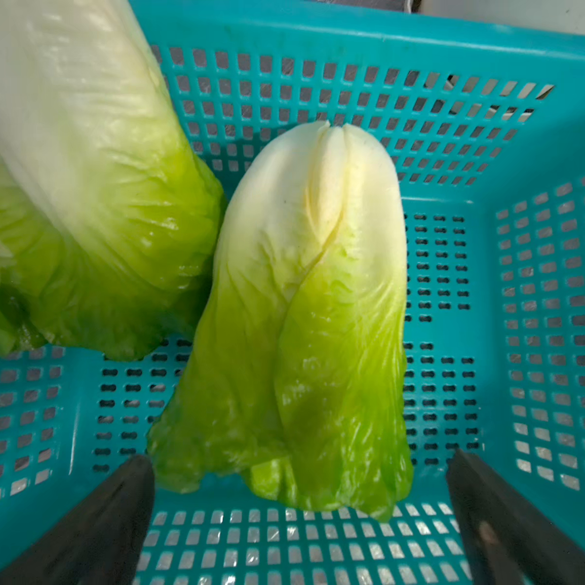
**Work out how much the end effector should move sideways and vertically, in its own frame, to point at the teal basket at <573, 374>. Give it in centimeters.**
right: 15.9, down: 3.9

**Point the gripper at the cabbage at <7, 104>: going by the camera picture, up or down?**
up

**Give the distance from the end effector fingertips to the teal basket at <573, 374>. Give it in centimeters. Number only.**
18.4

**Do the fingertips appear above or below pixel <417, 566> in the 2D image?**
Above

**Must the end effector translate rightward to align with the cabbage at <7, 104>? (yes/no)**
No

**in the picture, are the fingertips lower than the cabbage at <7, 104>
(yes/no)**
Yes

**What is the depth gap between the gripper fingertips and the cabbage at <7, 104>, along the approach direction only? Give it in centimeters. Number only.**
4.2

